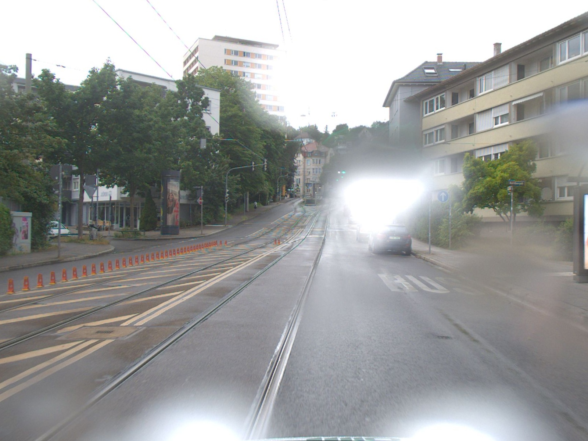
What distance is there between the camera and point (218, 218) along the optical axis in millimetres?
66084

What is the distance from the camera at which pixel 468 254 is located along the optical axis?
951 inches

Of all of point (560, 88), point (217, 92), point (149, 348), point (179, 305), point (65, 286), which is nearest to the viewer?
point (149, 348)

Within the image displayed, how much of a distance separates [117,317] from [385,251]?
1976cm

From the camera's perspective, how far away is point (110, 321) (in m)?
8.88

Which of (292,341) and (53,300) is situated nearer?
(292,341)

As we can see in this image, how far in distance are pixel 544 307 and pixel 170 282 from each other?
8.42 metres

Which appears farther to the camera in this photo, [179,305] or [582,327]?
[179,305]

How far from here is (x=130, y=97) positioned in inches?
1467

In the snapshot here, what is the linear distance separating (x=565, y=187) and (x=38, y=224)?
98.8ft

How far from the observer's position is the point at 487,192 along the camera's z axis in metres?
34.9

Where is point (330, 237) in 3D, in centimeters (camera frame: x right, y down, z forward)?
(264, 114, 4247)

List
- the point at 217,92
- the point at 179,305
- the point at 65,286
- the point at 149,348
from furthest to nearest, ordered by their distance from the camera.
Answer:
the point at 217,92 > the point at 65,286 > the point at 179,305 > the point at 149,348

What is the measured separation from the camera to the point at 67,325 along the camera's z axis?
879cm

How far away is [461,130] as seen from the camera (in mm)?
51440

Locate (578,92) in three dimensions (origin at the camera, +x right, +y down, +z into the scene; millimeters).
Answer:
(18544, -7963, 37861)

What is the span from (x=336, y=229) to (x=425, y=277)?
120ft

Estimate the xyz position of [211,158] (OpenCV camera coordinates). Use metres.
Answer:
(-8.00, -5.69, 57.88)

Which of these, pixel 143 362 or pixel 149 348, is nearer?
pixel 143 362

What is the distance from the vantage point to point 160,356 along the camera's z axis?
22.1ft

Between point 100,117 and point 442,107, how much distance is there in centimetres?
2901

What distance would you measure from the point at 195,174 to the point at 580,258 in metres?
43.4

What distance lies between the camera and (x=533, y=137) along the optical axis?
41.8 metres
